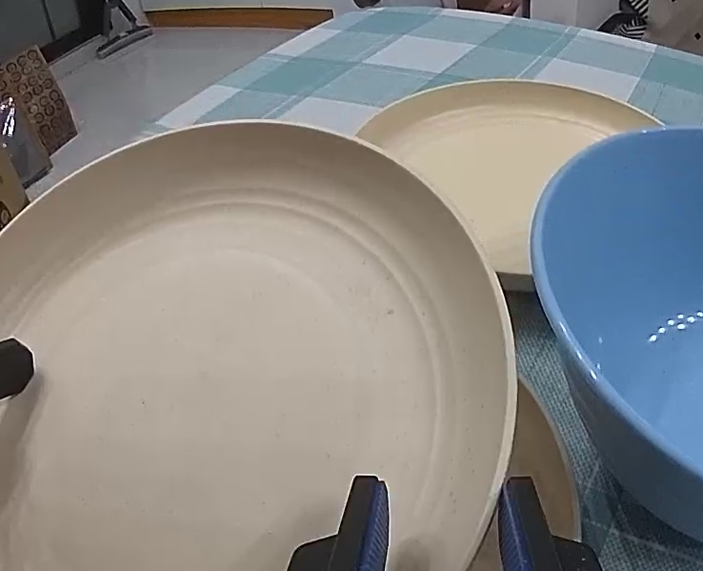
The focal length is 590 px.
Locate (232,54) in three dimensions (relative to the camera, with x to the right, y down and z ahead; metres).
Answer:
(-0.435, -0.813, 1.923)

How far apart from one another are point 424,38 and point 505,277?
373 mm

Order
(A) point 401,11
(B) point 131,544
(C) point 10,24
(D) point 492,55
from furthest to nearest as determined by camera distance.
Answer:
(C) point 10,24, (A) point 401,11, (D) point 492,55, (B) point 131,544

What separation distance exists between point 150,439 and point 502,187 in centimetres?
23.5

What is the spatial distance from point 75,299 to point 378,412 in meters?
0.122

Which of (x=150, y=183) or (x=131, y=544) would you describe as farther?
(x=150, y=183)

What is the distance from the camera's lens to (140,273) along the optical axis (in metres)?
0.202

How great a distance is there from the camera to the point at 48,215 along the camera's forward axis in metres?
0.197

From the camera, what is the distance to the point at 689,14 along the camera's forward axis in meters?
1.521

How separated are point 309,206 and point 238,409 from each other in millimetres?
71

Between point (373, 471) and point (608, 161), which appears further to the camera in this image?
point (608, 161)

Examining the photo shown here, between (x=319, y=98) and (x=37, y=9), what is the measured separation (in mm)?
2301

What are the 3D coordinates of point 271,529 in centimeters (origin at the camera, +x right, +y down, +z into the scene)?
(-2.3, 6.4, 14.6)

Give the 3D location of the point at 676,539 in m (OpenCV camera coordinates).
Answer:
(0.110, 0.086, 0.163)

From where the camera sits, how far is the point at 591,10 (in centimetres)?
141.5

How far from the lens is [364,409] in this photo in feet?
0.528

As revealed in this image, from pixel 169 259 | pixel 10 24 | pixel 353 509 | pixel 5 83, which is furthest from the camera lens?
pixel 10 24

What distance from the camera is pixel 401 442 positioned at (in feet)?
0.497

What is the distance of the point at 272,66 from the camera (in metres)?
0.519

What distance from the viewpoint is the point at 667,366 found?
0.643 feet

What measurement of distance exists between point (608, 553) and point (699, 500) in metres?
0.071

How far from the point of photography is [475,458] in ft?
0.431

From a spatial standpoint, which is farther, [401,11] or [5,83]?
[5,83]
